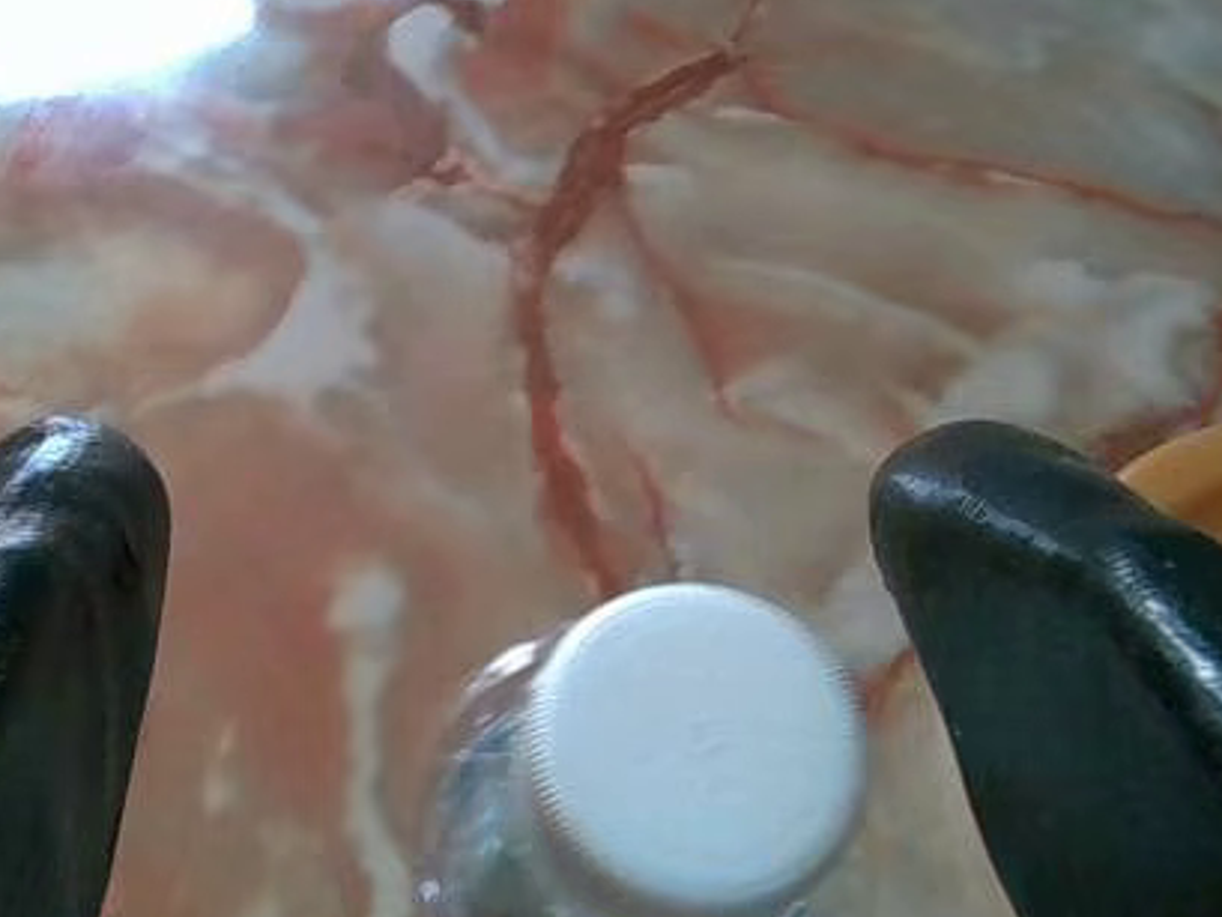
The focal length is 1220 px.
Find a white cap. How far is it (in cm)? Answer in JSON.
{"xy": [691, 724], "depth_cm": 10.0}
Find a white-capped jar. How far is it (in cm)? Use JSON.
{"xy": [646, 804], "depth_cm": 9.7}
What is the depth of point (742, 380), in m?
0.273
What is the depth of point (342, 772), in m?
0.229
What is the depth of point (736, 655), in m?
0.103
